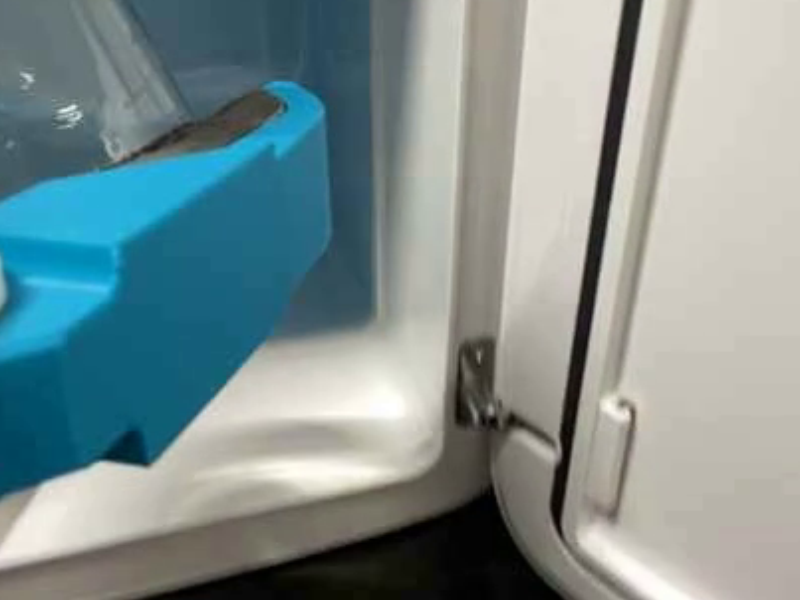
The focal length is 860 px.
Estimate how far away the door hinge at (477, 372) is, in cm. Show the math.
Physical span ≈ 2.8 cm
Opposite edges: (474, 338), (484, 429)
Span in the image = √((484 − 474)² + (429 − 338)²) = 92 px
Distance from the camera = focal length × physical span / span in the image = 860 × 2.8 / 92 = 26.2 cm
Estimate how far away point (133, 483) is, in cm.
27.4
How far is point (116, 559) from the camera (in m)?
0.26
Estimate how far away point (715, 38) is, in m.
0.18
